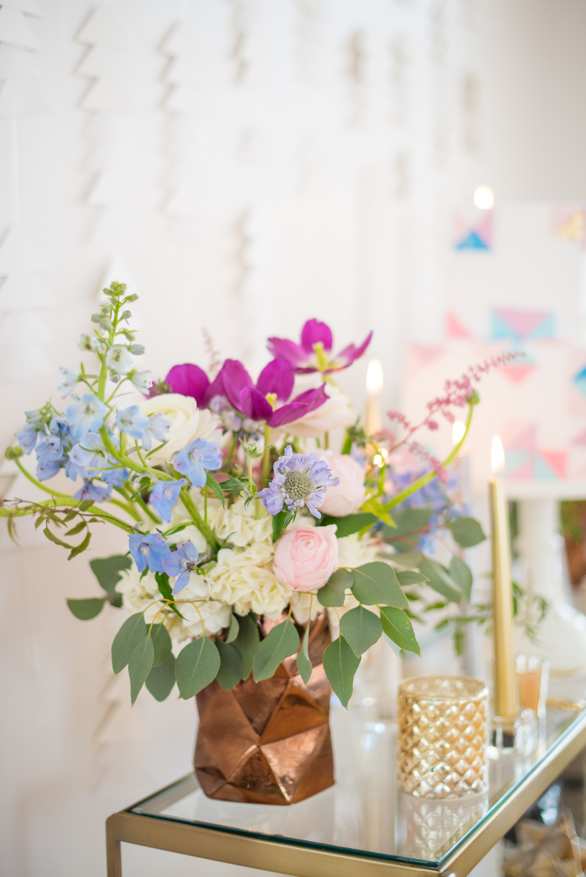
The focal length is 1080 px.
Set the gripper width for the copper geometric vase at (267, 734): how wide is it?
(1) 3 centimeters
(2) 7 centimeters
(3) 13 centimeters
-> (3) 13 centimeters
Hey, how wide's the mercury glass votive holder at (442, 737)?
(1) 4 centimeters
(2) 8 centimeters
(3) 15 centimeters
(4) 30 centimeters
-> (2) 8 centimeters
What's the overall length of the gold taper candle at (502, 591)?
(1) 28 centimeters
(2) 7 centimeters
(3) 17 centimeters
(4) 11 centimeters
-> (1) 28 centimeters
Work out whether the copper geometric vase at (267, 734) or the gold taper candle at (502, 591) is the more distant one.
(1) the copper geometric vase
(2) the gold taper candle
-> (2) the gold taper candle
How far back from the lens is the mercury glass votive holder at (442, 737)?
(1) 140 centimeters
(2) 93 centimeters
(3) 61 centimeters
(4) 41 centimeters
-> (2) 93 centimeters
